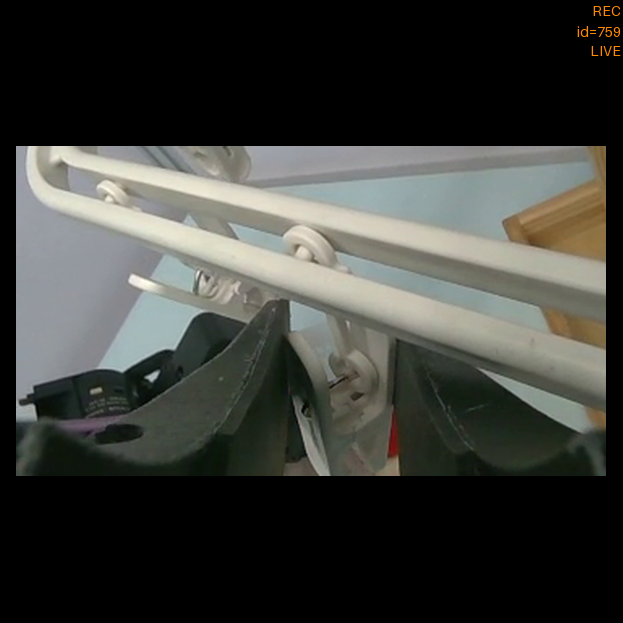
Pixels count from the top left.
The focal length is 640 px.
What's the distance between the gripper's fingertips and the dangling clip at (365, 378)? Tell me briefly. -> That's about 0.016 m.
